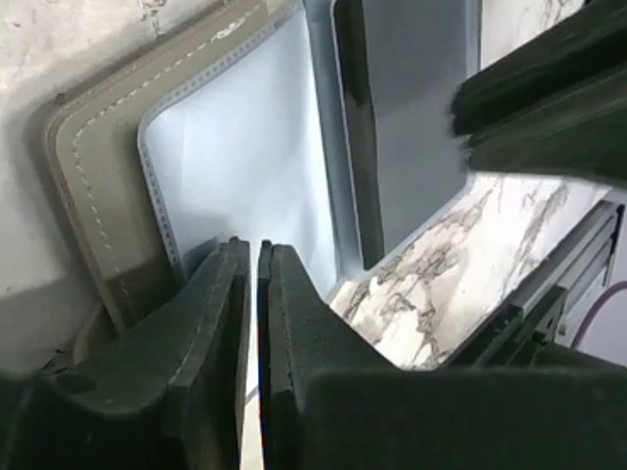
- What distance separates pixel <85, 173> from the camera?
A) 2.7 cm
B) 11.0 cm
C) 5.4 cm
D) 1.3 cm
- B)
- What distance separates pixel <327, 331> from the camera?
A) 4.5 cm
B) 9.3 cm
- B)
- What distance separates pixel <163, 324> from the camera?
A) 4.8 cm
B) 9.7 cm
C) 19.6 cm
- B)
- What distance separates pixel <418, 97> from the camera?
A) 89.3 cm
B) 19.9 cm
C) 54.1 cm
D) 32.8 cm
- B)
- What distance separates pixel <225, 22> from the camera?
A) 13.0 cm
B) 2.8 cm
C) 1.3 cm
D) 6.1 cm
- A)
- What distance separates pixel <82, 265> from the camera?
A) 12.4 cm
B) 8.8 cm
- A)
